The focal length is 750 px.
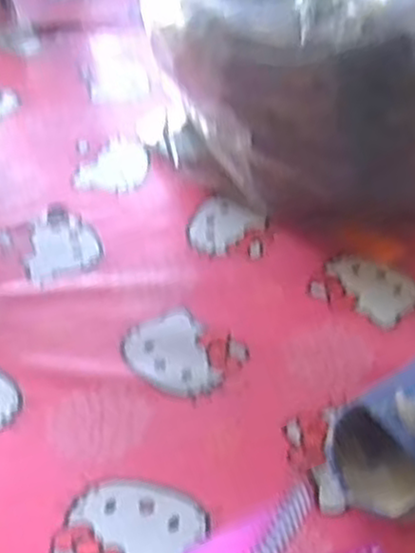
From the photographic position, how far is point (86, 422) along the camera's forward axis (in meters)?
0.496

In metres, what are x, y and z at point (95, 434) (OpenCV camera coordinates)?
(-0.073, 0.104, 0.489)

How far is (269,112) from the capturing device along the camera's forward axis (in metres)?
0.579

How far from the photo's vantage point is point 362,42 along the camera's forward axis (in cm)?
54.4

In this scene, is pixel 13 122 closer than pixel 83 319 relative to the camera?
No

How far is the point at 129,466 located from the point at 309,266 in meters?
0.233

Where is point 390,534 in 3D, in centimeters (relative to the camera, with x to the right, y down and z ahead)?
(10.9, 15.3, 42.7)

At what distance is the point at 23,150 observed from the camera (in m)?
0.727

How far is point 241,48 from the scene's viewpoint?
579 mm

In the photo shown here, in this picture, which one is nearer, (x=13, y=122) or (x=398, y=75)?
(x=398, y=75)

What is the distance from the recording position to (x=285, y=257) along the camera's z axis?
2.039ft

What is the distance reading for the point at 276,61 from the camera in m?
0.572

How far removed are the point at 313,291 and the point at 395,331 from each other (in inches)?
2.90

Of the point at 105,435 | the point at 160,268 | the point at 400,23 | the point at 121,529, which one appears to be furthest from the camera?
the point at 160,268

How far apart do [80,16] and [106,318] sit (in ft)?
1.698

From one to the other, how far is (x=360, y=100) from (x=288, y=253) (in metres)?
0.134

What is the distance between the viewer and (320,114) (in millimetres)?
565

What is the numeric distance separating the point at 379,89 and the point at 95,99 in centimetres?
33.9

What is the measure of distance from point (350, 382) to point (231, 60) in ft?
0.854

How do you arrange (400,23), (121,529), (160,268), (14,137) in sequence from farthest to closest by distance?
(14,137)
(160,268)
(400,23)
(121,529)

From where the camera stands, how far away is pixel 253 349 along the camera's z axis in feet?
1.786

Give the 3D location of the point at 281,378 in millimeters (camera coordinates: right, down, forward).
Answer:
(52, 73, 524)

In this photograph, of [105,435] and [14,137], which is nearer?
[105,435]
